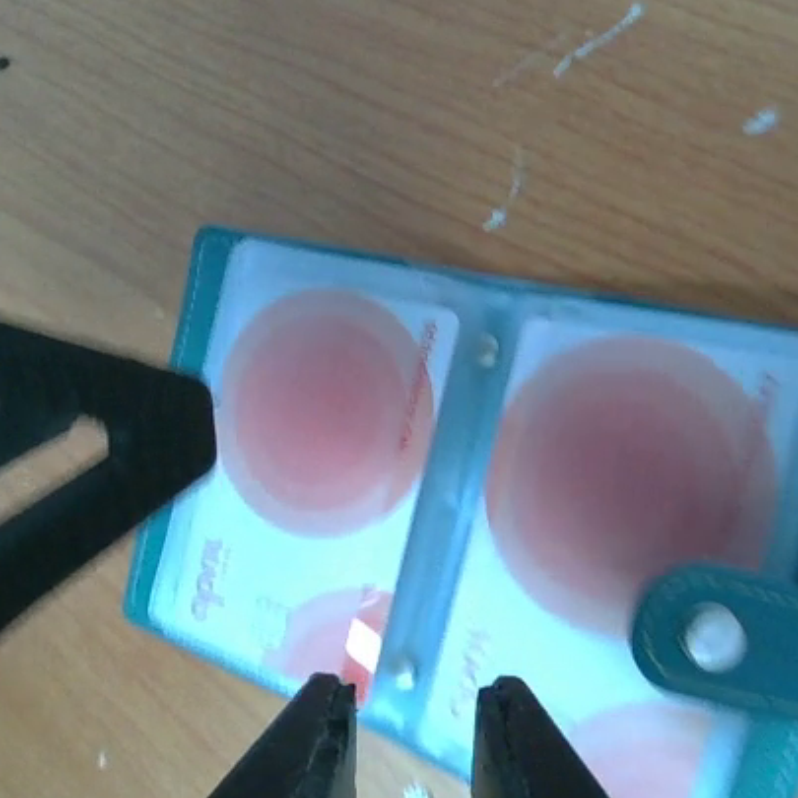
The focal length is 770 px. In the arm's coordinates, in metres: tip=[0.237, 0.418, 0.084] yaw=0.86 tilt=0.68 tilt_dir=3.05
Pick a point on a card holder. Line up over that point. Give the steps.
Card holder: pixel (422, 578)
Where the gripper would land: (549, 633)
Error right in the image ≈ -0.027 m
Error up in the image ≈ 0.010 m
Image right, in the arm's axes = (cos(yaw), sin(yaw)) = (cos(0.86), sin(0.86)) = (0.652, 0.758)
Image up, in the arm's axes = (-sin(yaw), cos(yaw)) = (-0.758, 0.652)
Move = error right · image right + error up · image up = -0.027 · (0.652, 0.758) + 0.010 · (-0.758, 0.652) = (-0.025, -0.014) m
Target = tip + move = (0.237, 0.418) + (-0.025, -0.014) = (0.212, 0.404) m
Length of the move = √((-0.025)² + (-0.014)²) = 0.029 m
Lined up already (within 0.02 m)? 0.029 ≥ 0.02, so no
